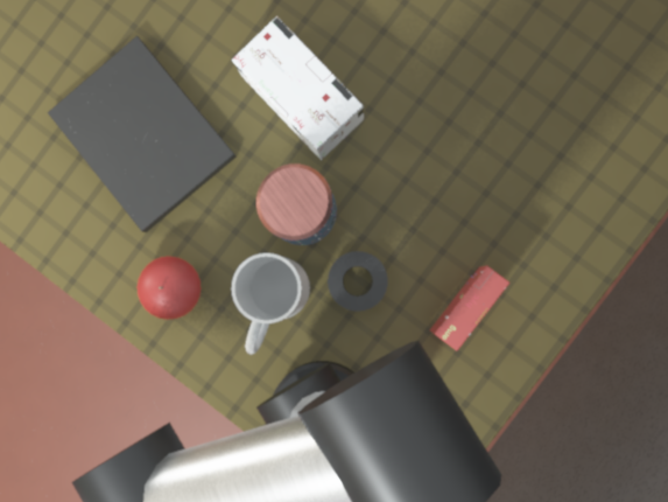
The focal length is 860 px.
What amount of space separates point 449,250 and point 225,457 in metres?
0.445

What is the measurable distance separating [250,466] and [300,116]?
43.1cm

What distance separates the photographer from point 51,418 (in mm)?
1760

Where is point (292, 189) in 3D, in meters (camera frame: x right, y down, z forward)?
(-0.041, -0.059, 0.833)

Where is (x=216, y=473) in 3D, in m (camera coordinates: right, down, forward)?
(-0.076, 0.144, 0.554)

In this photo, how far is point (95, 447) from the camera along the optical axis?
175.4 centimetres

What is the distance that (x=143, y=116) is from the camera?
3.064 feet

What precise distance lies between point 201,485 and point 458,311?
374mm

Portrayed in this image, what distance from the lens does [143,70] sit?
36.86 inches

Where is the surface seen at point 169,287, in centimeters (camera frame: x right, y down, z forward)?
(-17.0, 3.8, 88.3)

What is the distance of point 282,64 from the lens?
34.46 inches

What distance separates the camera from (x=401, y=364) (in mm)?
479

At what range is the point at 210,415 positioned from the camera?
1.746 metres

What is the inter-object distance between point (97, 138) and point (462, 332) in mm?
442

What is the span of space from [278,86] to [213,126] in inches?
4.37

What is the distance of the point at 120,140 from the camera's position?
93.4 cm

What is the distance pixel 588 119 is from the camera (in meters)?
0.933
